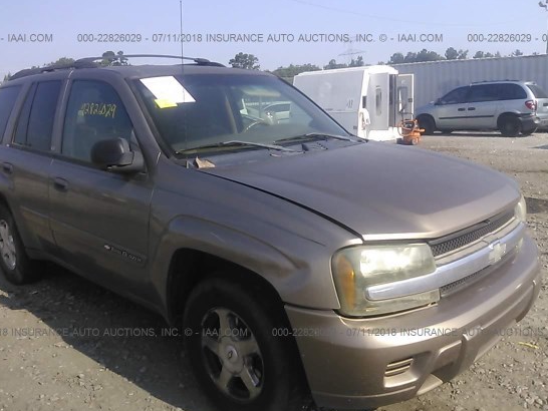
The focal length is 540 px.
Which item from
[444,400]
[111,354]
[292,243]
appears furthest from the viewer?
[111,354]

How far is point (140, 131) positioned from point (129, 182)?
1.01 ft

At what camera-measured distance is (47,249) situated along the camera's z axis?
13.7ft

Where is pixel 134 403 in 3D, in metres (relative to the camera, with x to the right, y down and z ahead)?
(-0.79, 1.12, 3.02)

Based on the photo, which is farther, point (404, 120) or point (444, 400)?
point (404, 120)

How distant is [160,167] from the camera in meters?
3.02

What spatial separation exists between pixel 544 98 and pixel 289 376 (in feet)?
58.8

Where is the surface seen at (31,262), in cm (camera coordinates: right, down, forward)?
(-212, 50, 468)

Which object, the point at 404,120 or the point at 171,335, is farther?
the point at 404,120

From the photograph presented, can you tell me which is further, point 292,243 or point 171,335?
point 171,335

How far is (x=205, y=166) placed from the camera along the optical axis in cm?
292

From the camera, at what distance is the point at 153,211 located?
2964mm

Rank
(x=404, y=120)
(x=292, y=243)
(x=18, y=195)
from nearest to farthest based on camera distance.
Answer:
(x=292, y=243), (x=18, y=195), (x=404, y=120)

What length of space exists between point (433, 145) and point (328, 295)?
1436cm

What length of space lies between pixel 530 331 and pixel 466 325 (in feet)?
5.24

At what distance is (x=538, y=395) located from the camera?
2953mm

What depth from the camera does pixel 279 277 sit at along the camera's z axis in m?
2.34

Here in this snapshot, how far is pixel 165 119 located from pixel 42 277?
8.28 feet

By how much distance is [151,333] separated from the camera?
3.86m

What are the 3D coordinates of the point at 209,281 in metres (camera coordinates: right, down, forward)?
(-0.33, 0.39, 2.74)

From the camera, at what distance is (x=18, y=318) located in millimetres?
4185

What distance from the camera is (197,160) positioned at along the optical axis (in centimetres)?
296

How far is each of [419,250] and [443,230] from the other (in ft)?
0.54
